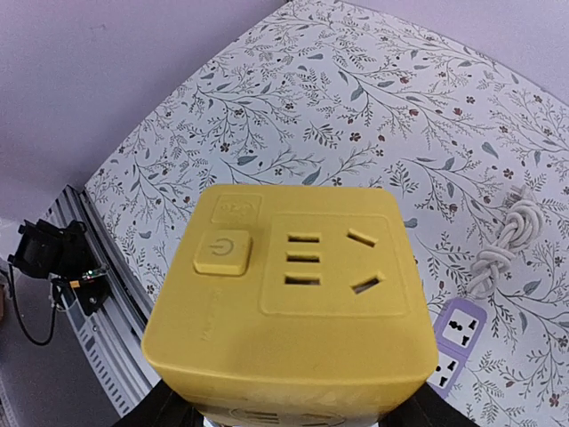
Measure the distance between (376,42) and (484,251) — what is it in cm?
43.3

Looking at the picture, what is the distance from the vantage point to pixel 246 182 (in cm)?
44.5

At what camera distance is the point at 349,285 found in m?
0.065

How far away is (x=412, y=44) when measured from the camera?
486mm

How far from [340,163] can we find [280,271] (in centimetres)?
37.0

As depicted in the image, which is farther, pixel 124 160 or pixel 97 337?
pixel 124 160

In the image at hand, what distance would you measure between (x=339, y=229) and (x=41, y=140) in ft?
2.156

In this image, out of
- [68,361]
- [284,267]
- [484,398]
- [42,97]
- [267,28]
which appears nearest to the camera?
[284,267]

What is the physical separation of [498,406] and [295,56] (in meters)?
0.649

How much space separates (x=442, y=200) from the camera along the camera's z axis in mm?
362

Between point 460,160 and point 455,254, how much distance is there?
0.138 metres

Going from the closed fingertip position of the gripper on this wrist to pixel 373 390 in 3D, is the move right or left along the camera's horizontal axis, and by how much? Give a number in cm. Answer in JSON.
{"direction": "right", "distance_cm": 1.6}

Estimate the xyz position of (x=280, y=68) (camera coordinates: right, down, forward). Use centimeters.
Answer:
(-1.0, -27.0, 53.3)

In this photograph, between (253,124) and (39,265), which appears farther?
(253,124)

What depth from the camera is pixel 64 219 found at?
0.528 meters

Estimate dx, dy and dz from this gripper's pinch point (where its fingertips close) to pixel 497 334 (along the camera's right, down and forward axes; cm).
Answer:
(25.0, 9.3, 18.6)

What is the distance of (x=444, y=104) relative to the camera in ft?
1.370

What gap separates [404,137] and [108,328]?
543 mm

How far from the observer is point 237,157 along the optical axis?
1.539 ft

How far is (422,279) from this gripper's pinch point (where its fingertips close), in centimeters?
28.9

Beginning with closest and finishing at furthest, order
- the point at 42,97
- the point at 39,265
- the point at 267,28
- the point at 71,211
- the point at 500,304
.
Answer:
the point at 500,304 → the point at 39,265 → the point at 42,97 → the point at 71,211 → the point at 267,28

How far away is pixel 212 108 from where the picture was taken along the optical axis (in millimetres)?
532

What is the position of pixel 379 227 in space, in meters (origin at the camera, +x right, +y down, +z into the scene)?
(0.025, 0.004, 0.079)

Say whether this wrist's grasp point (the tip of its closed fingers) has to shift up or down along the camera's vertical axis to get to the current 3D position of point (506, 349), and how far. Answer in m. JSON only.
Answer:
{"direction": "down", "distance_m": 0.110}

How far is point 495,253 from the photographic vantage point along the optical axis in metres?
0.273

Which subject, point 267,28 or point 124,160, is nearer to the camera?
point 124,160

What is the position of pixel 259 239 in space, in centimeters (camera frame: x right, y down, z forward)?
(-0.7, 0.7, 7.6)
